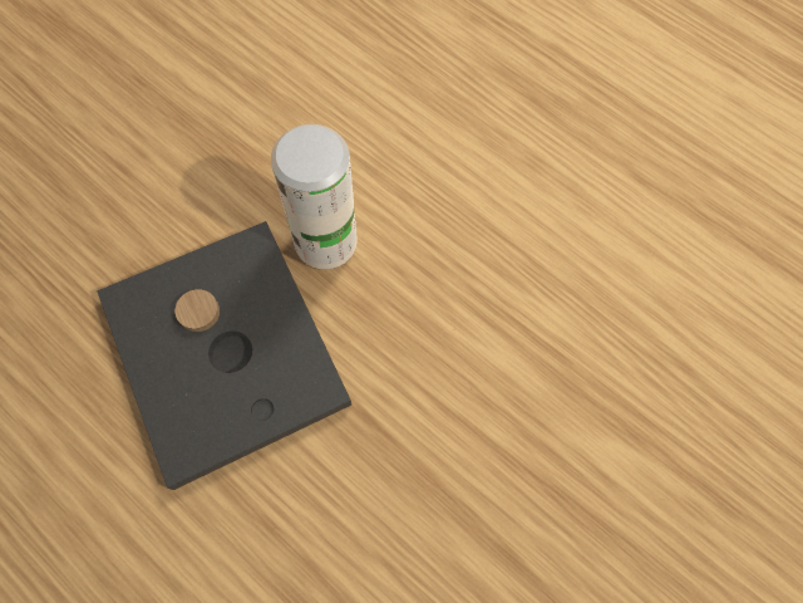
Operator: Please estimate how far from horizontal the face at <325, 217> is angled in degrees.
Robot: 90
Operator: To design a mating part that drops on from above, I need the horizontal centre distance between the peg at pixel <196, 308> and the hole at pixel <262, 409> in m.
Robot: 0.096
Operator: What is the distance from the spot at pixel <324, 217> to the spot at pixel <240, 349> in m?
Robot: 0.134
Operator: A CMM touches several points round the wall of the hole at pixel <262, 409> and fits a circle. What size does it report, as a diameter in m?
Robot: 0.017
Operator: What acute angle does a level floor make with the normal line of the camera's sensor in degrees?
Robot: 69
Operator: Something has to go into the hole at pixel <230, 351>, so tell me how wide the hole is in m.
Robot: 0.034
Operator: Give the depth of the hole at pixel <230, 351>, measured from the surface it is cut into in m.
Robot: 0.012
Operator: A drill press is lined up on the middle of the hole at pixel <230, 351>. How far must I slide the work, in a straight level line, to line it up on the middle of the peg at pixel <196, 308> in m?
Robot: 0.043
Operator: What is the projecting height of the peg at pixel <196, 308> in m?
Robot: 0.009
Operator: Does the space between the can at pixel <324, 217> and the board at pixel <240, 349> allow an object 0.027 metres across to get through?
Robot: no
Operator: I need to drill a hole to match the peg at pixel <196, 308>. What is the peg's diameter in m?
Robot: 0.032
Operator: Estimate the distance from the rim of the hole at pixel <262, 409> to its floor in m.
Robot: 0.004
